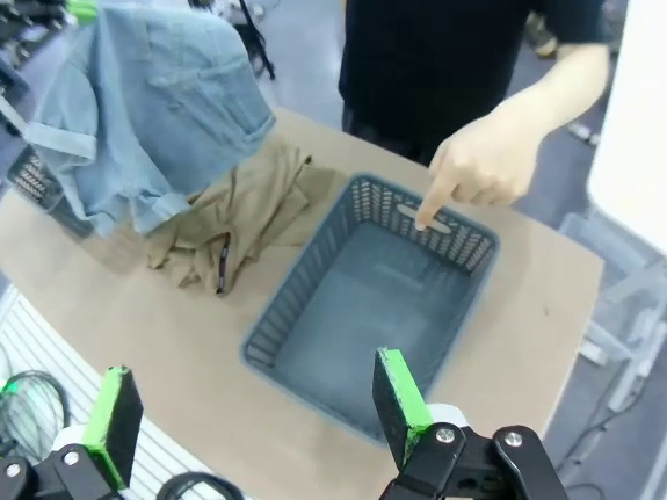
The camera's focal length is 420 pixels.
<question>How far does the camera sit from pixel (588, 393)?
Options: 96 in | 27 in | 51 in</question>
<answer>51 in</answer>
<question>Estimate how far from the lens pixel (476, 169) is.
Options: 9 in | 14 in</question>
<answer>14 in</answer>
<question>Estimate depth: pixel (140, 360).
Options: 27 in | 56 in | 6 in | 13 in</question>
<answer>27 in</answer>
